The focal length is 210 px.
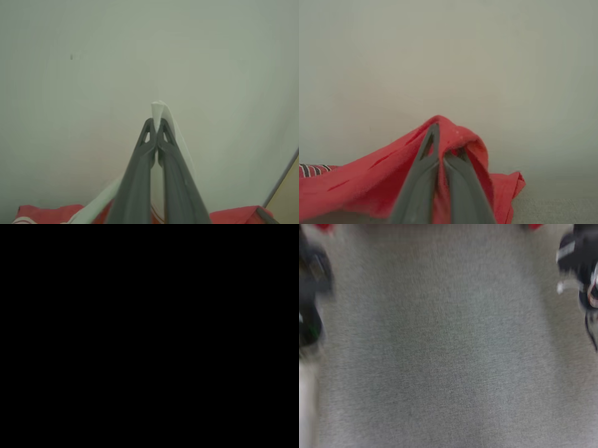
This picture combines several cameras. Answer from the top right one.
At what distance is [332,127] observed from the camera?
419mm

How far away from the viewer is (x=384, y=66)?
0.353m

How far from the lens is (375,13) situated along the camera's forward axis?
325 millimetres

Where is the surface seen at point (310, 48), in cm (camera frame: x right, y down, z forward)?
(-24.5, -11.3, 36.3)

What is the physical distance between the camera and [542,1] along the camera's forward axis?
285mm

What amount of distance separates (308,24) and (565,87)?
438 millimetres

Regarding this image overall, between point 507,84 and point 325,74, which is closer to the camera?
point 507,84

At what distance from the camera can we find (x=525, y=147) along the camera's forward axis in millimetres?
366

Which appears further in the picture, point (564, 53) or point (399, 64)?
point (399, 64)

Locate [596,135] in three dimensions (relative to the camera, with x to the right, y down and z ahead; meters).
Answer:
(0.253, 0.039, 0.338)

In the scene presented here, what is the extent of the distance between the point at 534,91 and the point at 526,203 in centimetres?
17.9

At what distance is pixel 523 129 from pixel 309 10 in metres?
0.413

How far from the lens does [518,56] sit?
31.5 centimetres

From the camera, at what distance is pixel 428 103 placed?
14.39 inches

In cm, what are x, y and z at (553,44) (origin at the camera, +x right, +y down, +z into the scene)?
(15.3, -10.0, 30.1)

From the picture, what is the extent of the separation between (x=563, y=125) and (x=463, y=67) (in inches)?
7.65

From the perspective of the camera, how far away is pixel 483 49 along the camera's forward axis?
319mm

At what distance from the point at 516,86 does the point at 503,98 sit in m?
0.027

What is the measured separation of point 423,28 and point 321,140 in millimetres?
325

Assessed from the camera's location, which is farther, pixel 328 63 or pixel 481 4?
pixel 328 63

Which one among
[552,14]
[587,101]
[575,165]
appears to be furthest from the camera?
[575,165]

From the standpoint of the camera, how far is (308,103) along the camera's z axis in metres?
0.407

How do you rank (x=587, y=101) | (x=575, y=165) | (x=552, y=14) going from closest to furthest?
1. (x=552, y=14)
2. (x=587, y=101)
3. (x=575, y=165)
